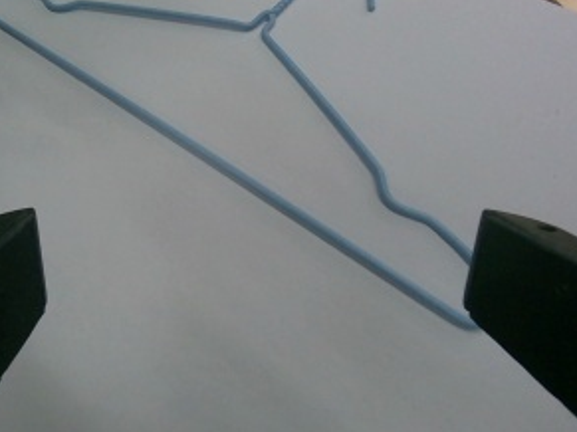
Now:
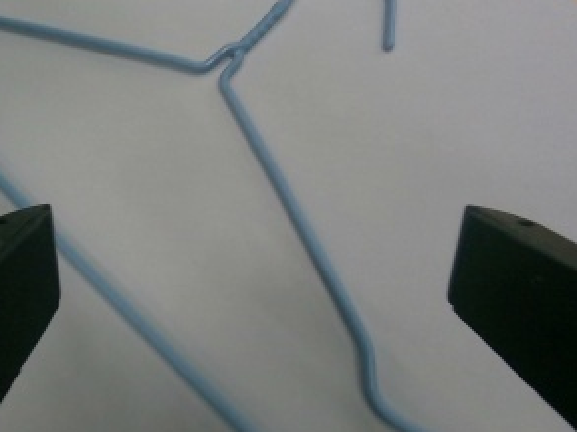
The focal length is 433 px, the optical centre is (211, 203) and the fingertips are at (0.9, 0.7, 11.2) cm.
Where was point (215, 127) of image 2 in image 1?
[262, 61]
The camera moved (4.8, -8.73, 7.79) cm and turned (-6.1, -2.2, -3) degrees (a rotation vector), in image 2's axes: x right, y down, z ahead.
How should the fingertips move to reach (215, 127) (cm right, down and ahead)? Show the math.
Match in image 1: (262, 61)
Lens distortion: small
Without the rotation = (262, 61) rotated by (6.1, 2.2, 3) degrees = (290, 10)
Shift in y = 10 - 127 = -117 px
Pixels from centre = 10 - 203 = -193 px
Depth = (focal length * move down - pixels from centre * move ahead) / shift = (433 * (-8.73) - (-193) * 7.79) / (-117) = (-3780.09 - (-1503.47)) / (-117) = -2276.62 / (-117) = 19.5 cm
Right of the camera = (x - centre x) * depth / focal length = (215 - 211) * 19.5 / 433 = 0.2 cm
Down from the camera = (y - centre y) * depth / focal length = (127 - 203) * 19.5 / 433 = -3.4 cm
From the fingertips = (right, down, depth) - fingertips = (0.2, -3.4, 19.5) - (0.9, 0.7, 11.2) = (-0.7, -4.1, 8.3) cm
If I closed now, would that point be between the fingertips? no
